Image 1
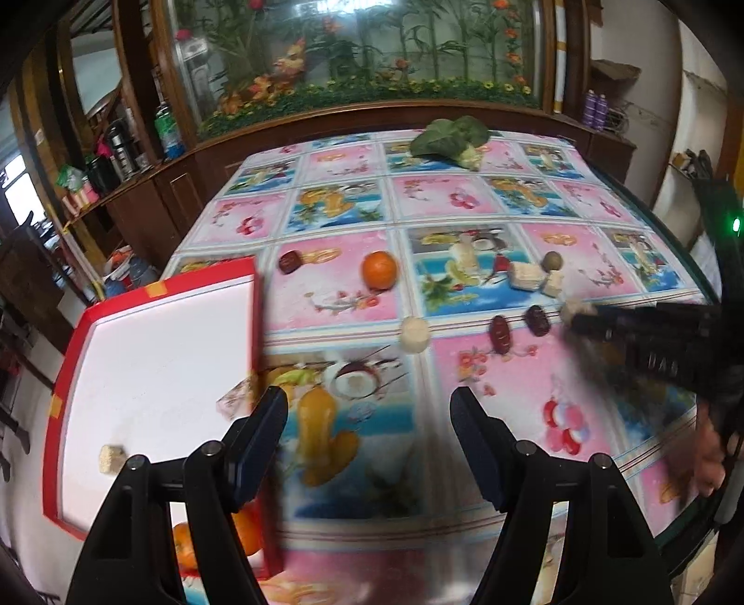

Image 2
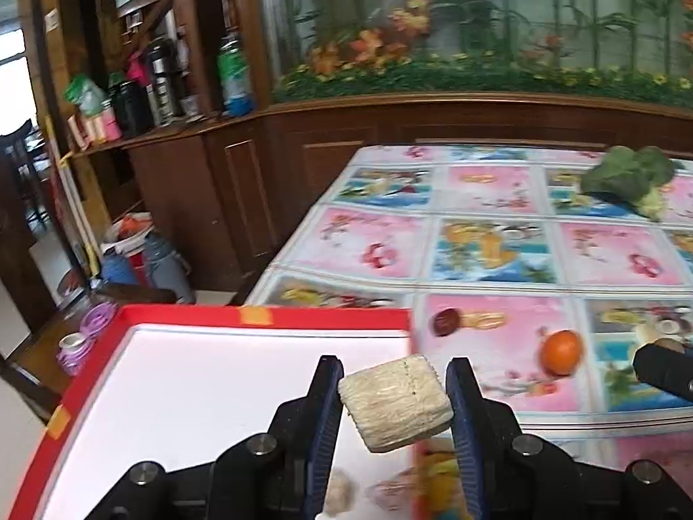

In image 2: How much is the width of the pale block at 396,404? 26mm
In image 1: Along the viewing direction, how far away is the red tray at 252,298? 224mm
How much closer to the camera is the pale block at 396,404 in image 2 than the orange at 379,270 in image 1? 136mm
